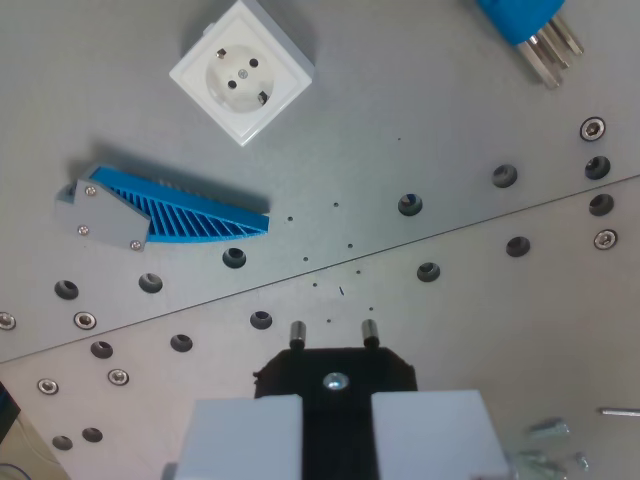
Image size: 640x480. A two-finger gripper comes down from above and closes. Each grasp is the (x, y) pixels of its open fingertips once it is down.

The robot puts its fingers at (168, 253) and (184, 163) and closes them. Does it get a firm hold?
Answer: Yes

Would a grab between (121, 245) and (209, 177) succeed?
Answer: Yes

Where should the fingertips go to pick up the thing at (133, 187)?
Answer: [[158, 250], [178, 174]]

